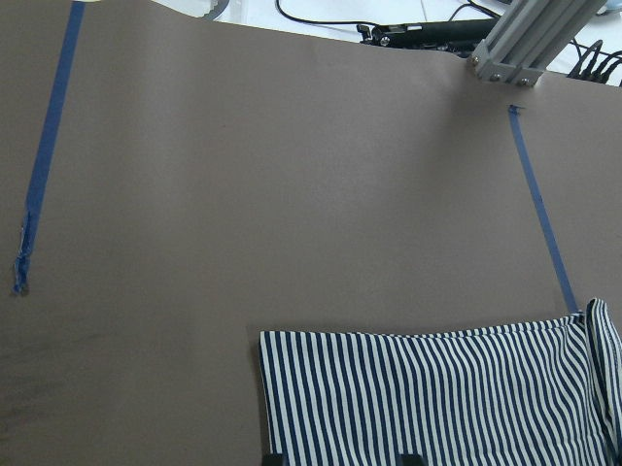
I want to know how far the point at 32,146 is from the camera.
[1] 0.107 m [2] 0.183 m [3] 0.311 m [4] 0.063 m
3
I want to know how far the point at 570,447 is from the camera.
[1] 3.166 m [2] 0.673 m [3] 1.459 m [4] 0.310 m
4
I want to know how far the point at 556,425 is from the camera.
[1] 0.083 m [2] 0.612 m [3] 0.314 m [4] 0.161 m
3
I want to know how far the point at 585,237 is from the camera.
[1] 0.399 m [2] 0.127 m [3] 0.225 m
1
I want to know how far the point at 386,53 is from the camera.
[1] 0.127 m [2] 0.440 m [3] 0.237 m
2
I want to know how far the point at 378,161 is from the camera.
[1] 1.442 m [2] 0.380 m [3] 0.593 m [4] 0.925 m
2
